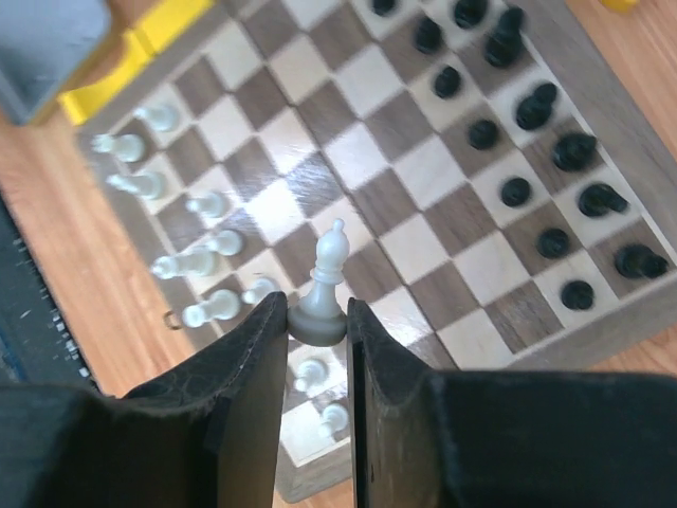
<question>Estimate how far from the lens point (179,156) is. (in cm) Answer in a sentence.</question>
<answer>The estimated depth of point (179,156) from the camera is 28.8 cm.</answer>
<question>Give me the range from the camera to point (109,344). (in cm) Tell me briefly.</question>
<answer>Point (109,344) has a depth from the camera of 34.8 cm.</answer>
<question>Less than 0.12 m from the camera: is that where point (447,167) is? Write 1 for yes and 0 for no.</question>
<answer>0</answer>
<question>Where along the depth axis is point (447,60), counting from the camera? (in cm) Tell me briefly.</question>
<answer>In camera coordinates, point (447,60) has a depth of 23.9 cm.</answer>
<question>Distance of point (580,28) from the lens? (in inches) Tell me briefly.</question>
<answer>The distance from the camera to point (580,28) is 8.7 in.</answer>
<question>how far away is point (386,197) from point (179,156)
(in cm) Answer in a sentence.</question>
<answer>The actual distance between point (179,156) and point (386,197) is close to 13.6 cm.</answer>
